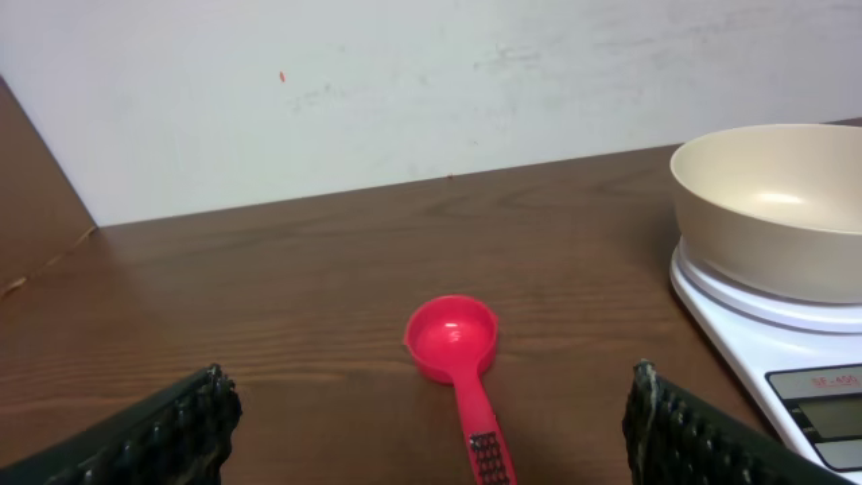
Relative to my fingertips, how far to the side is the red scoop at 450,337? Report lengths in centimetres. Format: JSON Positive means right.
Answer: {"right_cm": 1.2}
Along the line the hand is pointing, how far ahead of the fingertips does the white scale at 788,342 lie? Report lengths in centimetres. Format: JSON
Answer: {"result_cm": 13.8}
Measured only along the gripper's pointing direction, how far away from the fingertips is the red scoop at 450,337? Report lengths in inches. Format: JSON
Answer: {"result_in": 7.6}
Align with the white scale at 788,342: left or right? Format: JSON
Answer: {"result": "right"}
